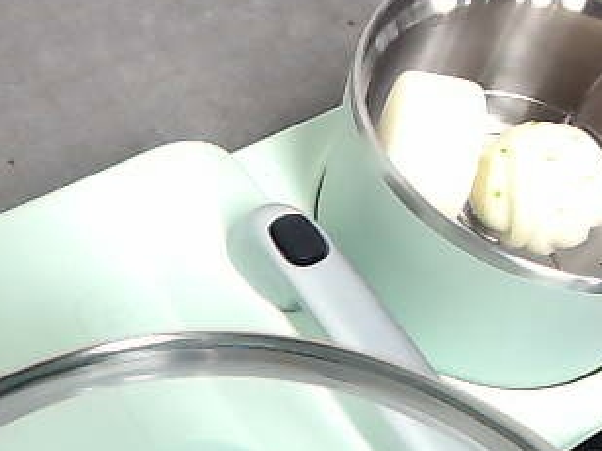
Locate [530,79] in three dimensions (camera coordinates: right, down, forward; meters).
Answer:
(0.099, -0.063, 0.413)

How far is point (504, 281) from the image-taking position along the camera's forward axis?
1.028ft

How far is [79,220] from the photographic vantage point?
348 millimetres

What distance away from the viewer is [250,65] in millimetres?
531

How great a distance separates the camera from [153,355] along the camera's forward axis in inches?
6.95

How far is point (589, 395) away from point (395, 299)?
3.81 inches

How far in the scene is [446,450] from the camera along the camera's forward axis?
0.28 m

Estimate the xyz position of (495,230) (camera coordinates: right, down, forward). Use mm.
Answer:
(78, 3, 374)

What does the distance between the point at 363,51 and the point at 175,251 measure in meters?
0.10

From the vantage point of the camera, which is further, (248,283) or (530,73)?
(530,73)

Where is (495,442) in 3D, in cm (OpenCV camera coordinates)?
(3.8, 4.3, 17.8)

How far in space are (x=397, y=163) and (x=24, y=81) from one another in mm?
246

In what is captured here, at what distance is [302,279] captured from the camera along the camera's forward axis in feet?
1.01

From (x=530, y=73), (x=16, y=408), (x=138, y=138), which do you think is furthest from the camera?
(x=138, y=138)

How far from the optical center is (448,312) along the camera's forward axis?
0.34 m

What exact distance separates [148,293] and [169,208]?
0.04 metres

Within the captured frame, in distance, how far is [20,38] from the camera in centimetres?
51.5

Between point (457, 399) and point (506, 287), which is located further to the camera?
point (506, 287)

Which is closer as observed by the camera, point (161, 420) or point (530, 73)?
point (161, 420)

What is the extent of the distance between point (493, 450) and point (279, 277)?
147mm

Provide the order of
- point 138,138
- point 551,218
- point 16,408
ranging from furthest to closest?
point 138,138, point 551,218, point 16,408

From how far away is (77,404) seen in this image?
1.004 ft

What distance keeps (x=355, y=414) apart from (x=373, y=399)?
127 millimetres
